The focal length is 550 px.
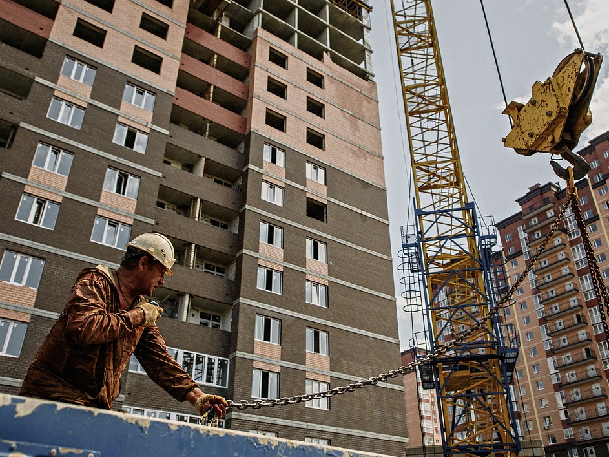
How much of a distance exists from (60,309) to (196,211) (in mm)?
8246

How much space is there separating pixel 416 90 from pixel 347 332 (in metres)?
15.0

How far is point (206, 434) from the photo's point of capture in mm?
2633

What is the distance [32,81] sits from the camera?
79.8 feet

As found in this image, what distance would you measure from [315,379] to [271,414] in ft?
9.80

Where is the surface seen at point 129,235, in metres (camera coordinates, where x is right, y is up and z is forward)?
(-7.43, -0.29, 23.84)

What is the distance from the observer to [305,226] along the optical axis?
96.7 ft

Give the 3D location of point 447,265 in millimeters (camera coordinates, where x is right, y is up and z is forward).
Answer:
(7330, -1920, 28135)

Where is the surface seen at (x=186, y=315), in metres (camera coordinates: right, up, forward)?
(-5.13, -3.81, 24.55)

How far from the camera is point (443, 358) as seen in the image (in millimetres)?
25379

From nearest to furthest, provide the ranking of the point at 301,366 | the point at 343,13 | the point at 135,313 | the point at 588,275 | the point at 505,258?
the point at 135,313 < the point at 301,366 < the point at 343,13 < the point at 588,275 < the point at 505,258

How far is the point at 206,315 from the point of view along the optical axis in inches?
1037

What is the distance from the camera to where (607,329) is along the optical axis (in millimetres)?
6958

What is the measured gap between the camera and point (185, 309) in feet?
80.5

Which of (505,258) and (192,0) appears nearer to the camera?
(192,0)

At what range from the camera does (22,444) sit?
2184mm

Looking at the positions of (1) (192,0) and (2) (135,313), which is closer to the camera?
(2) (135,313)

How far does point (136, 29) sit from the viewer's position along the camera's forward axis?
94.9ft

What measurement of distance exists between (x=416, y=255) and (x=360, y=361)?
6.13 metres

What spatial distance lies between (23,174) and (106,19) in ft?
34.4

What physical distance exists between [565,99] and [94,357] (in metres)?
7.00

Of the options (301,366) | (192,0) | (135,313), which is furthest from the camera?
(192,0)

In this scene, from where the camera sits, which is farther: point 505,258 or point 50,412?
point 505,258
